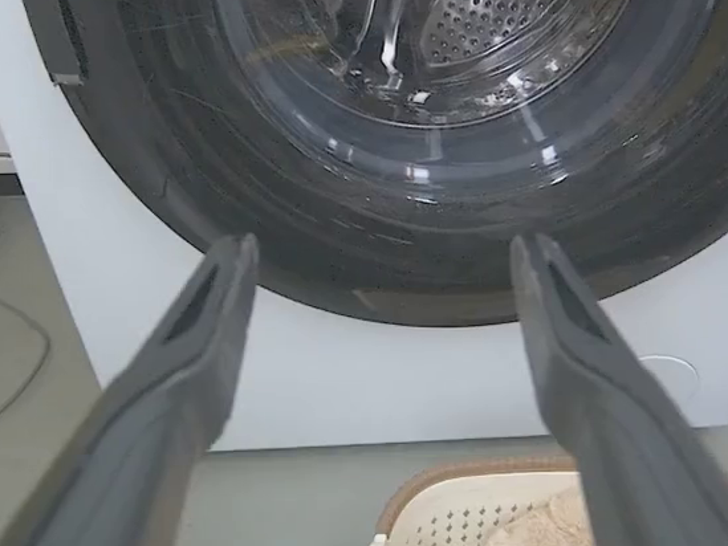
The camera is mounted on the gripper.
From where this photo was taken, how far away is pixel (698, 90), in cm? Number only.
40.2
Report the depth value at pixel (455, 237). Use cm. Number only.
46.2
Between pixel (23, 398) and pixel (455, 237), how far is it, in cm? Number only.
57.9
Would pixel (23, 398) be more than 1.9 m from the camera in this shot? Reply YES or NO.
NO
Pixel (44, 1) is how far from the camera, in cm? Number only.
34.1
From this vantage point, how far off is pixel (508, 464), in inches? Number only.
19.6
